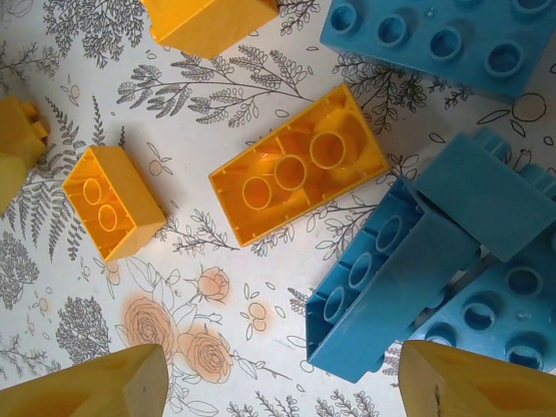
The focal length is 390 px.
**In a coordinate system for this image where y increases upward, would the blue brick at column 472, row 28 get a lower y value than the orange lego at column 326, row 151?**
no

**Is the list [the orange lego at column 326, row 151, the blue brick at column 472, row 28] already sorted by image x from largest to smallest, with x growing rightward?**
no

**If a tool sweeps the blue brick at column 472, row 28 leftward in the camera image, does the blue brick at column 472, row 28 get closer to the orange lego at column 326, row 151?**
yes

